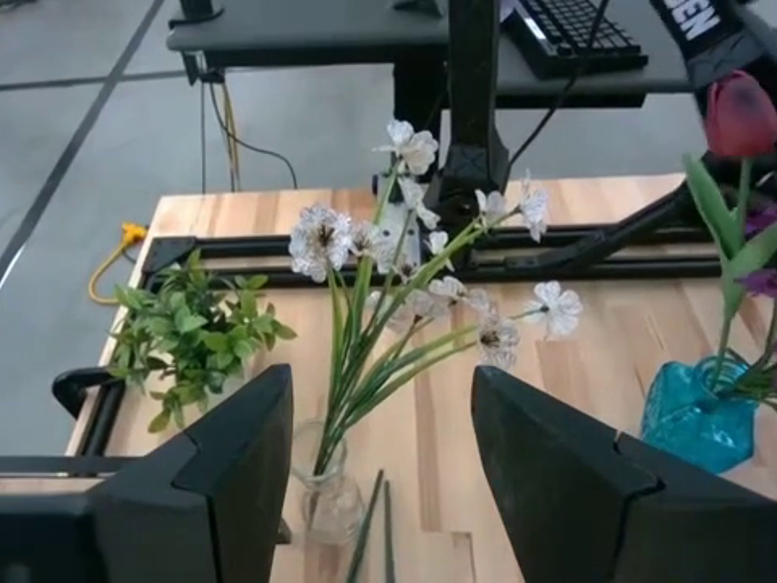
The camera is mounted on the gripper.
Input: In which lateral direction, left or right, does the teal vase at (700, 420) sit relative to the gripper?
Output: right
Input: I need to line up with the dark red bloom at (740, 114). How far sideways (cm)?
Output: right 25.3
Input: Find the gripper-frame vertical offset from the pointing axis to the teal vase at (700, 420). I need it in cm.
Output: down 18.4
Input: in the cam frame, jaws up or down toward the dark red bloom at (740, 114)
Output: up
